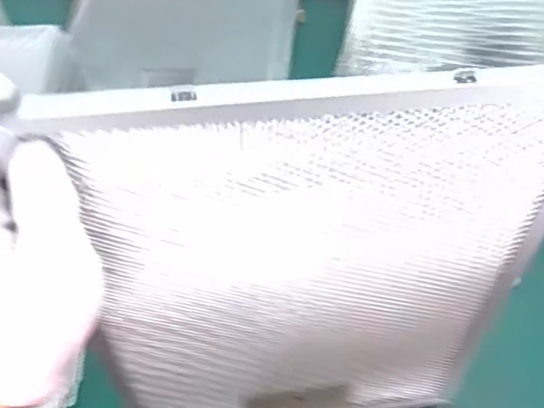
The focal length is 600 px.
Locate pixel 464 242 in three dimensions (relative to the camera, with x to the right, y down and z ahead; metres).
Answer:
(0.107, 0.022, 0.331)

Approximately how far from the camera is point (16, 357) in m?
0.269

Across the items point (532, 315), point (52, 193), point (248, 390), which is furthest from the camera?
point (532, 315)

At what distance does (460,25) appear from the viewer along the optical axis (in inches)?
24.31

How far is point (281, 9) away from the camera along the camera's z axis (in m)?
0.779

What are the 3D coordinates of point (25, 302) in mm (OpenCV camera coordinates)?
(-106, 43, 260)

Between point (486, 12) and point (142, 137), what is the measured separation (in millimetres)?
477

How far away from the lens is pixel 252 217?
314 millimetres

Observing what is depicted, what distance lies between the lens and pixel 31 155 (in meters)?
0.233

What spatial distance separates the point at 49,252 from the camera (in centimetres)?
25.4

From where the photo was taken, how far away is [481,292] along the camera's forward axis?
0.376 metres

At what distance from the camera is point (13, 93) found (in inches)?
8.73

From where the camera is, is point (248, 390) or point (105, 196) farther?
point (248, 390)

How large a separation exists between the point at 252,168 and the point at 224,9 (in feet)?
1.776

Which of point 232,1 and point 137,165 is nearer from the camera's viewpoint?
point 137,165

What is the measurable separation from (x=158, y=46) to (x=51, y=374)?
520 millimetres

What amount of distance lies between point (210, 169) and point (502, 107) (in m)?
0.131

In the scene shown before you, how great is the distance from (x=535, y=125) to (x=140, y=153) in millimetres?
176

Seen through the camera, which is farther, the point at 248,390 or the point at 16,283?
the point at 248,390

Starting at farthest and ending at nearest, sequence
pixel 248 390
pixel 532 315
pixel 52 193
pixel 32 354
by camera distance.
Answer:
pixel 532 315 > pixel 248 390 > pixel 32 354 > pixel 52 193

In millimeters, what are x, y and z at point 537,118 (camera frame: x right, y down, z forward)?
(117, -37, 266)

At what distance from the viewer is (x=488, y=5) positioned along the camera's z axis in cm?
62.6

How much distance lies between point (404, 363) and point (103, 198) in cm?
27.1
